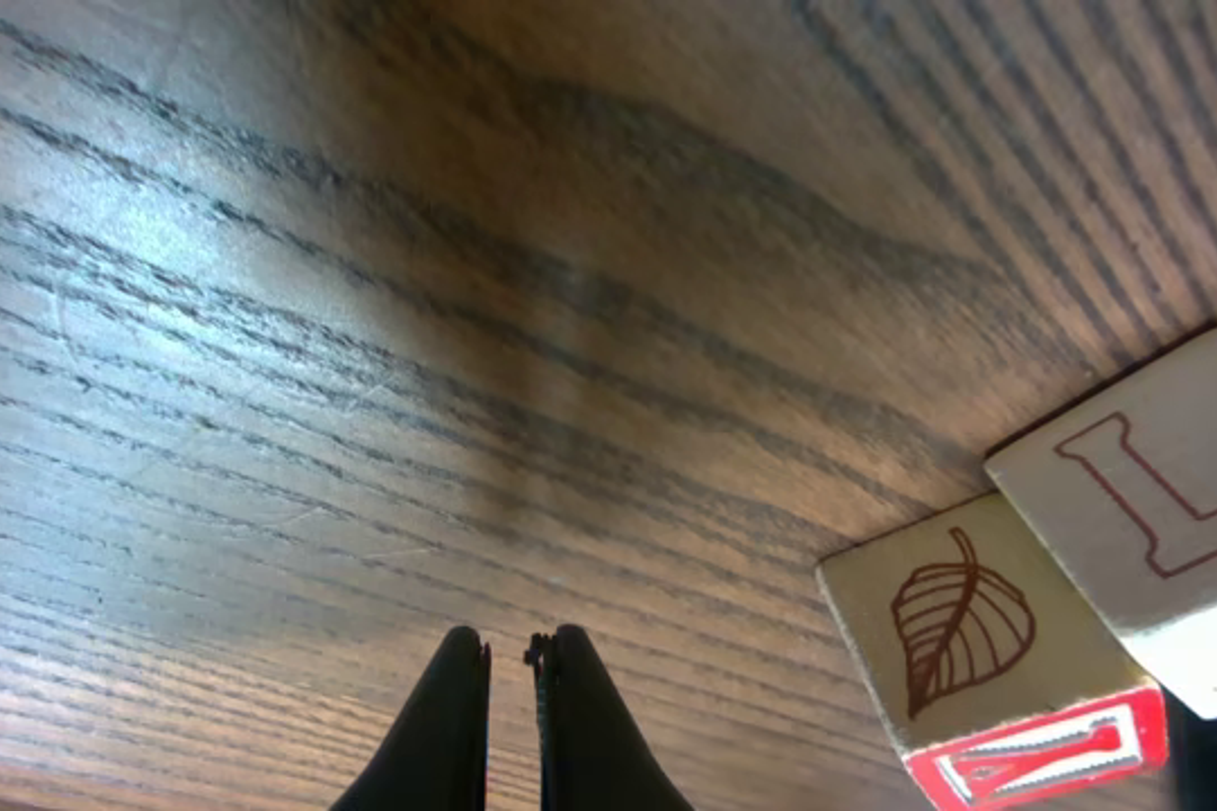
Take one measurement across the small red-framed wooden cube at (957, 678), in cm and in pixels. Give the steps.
Real size: about 2.7 cm
Edges: (882, 713), (1095, 615)
Apparent size = sqrt((1095 - 882)^2 + (713 - 615)^2) = 234 px
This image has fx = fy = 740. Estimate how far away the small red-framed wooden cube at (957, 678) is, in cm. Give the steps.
Distance = focal length * real size / apparent size = 740 * 2.7 / 234 = 8.5 cm
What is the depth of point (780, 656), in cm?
13.3
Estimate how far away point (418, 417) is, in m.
0.089
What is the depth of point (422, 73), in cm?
6.3
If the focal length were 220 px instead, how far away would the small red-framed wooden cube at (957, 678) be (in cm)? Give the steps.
Distance = focal length * real size / apparent size = 220 * 2.7 / 234 = 2.5 cm
